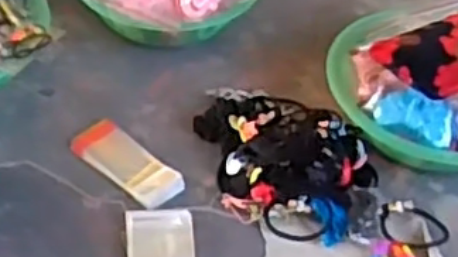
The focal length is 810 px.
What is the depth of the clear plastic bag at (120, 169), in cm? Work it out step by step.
Endpoints: (83, 130), (172, 198)
True size ≈ 12.1 cm
Size in the image = √((172 − 83)² + (198 − 130)²) = 112 px
Depth = focal length × true size ÷ size in the image = 810 × 12.1 ÷ 112 = 87.5 cm
